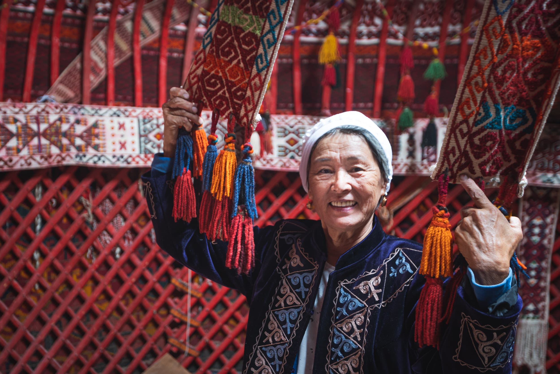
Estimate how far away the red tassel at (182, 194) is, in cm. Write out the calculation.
Opposite edges: (184, 167), (184, 220)
Actual span: about 14.2 cm
Span in pixels = 220 - 167 = 53 px
Focal length: about 400 px
Distance from the camera = focal length * actual span / span in pixels = 400 * 14.2 / 53 = 107.2 cm
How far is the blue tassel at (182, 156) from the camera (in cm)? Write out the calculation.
Opposite edges: (182, 128), (174, 178)
Actual span: about 13.3 cm
Span in pixels = sqrt((182 - 174)^2 + (178 - 128)^2) = 51 px
Distance from the camera = focal length * actual span / span in pixels = 400 * 13.3 / 51 = 104.3 cm
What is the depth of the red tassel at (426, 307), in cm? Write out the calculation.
Opposite edges: (427, 276), (421, 347)
Actual span: about 14.3 cm
Span in pixels = sqrt((427 - 421)^2 + (347 - 276)^2) = 71 px
Distance from the camera = focal length * actual span / span in pixels = 400 * 14.3 / 71 = 80.6 cm
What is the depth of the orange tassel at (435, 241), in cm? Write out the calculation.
Opposite edges: (437, 206), (435, 278)
Actual span: about 14.5 cm
Span in pixels = sqrt((437 - 435)^2 + (278 - 206)^2) = 72 px
Distance from the camera = focal length * actual span / span in pixels = 400 * 14.5 / 72 = 80.6 cm
